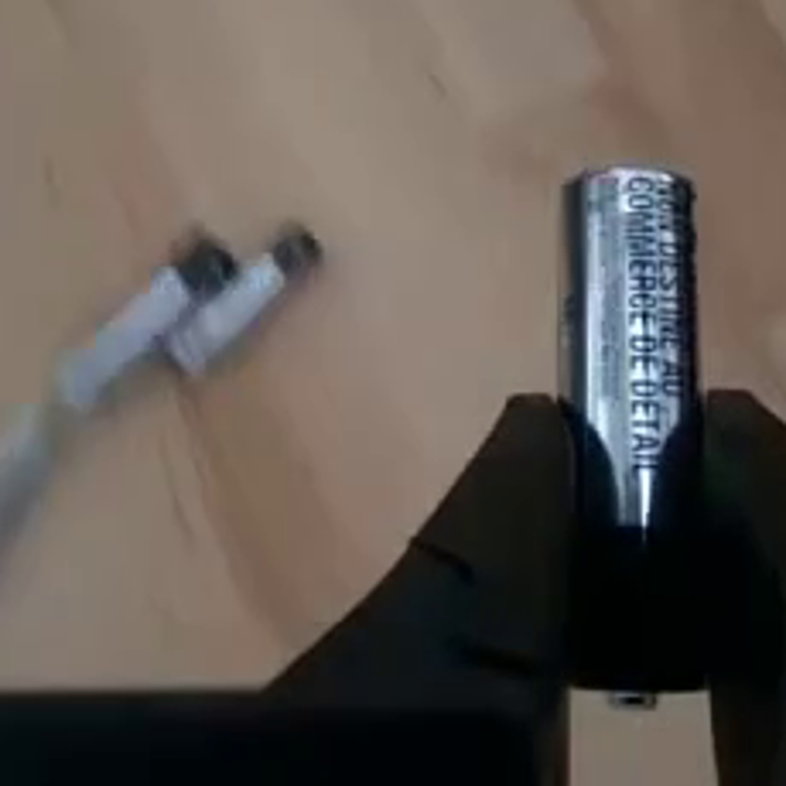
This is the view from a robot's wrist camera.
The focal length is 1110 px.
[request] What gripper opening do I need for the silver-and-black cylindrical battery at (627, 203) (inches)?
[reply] Around 0.5 in across.
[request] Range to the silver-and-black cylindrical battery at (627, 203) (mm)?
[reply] 106 mm.
